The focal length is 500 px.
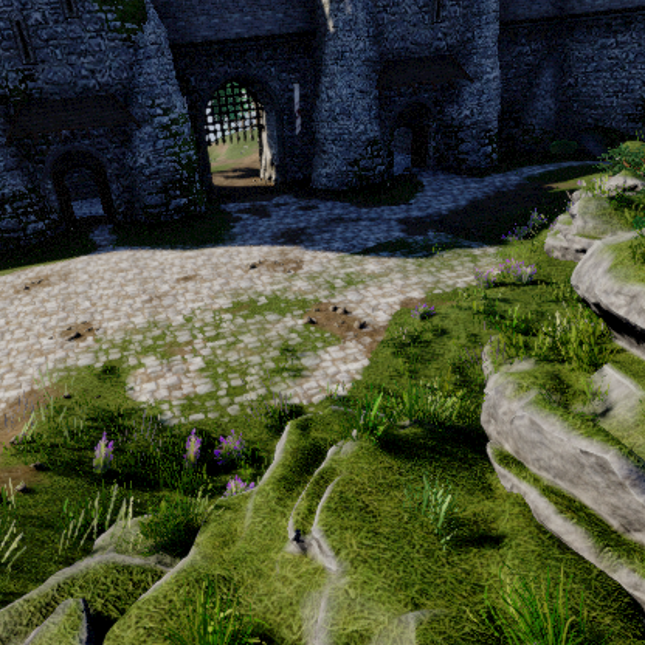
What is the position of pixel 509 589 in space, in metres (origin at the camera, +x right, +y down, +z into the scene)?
(1.61, 2.35, 4.58)

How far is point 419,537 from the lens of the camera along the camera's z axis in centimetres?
513

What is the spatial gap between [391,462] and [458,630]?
89.5 inches

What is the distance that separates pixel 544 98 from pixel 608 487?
36.2m

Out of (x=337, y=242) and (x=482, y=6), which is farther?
(x=482, y=6)

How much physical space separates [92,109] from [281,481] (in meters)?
23.2

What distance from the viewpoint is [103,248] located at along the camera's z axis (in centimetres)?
2233

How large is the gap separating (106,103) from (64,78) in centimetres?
211

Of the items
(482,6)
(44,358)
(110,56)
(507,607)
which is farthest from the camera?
(482,6)

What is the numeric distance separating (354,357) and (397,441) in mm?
6193

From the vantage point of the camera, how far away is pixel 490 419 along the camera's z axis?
6850 millimetres

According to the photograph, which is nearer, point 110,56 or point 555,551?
point 555,551

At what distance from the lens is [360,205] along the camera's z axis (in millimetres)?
26705

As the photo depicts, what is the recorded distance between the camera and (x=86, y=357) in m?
13.3

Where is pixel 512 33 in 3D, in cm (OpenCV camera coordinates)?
(1190, -1850, 3365)

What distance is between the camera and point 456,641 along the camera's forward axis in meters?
4.01

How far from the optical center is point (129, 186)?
2563cm

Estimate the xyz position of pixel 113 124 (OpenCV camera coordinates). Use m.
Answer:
(-10.63, -10.03, 24.11)

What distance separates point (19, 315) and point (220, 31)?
1997cm

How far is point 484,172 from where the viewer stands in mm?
31481

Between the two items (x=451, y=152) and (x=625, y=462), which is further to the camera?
(x=451, y=152)

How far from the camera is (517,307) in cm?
1325

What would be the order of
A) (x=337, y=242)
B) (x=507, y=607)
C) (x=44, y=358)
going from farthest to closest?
(x=337, y=242) > (x=44, y=358) > (x=507, y=607)
